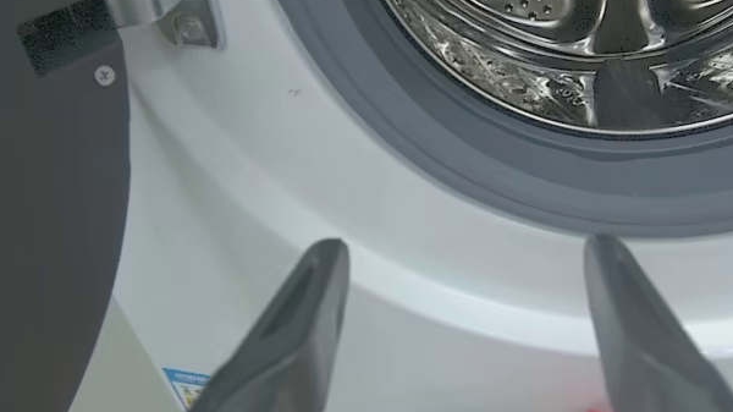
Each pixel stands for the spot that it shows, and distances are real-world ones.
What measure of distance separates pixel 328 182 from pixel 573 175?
13.5 centimetres

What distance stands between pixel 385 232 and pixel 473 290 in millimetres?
65

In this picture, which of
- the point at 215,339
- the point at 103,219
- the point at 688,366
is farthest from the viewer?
the point at 215,339

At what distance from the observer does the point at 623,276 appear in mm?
84

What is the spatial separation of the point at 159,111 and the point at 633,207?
0.796ft

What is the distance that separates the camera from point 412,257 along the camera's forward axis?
0.361 m

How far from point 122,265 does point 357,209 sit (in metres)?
0.160

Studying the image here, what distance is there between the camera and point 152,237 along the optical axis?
1.247 ft

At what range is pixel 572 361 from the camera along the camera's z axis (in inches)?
13.98

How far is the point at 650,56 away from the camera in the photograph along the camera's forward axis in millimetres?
603

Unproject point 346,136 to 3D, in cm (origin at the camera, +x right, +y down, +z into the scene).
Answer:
(-1.0, -3.6, 31.9)

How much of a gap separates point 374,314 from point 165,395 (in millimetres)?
319

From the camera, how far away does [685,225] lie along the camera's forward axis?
295mm

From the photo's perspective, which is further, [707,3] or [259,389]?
[707,3]

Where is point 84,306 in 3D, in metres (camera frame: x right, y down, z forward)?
(-0.118, 0.043, 0.280)

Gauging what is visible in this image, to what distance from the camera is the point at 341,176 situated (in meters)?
0.337

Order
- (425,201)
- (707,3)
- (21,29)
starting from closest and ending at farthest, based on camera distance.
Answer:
(21,29), (425,201), (707,3)

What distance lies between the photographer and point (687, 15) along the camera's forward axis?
0.579 m

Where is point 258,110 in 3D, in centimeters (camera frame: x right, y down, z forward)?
(-5.4, -4.8, 32.3)

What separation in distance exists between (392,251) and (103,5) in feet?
0.624

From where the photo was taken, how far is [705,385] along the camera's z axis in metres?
0.063

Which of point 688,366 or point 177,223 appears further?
point 177,223

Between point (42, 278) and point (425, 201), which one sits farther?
point (425, 201)
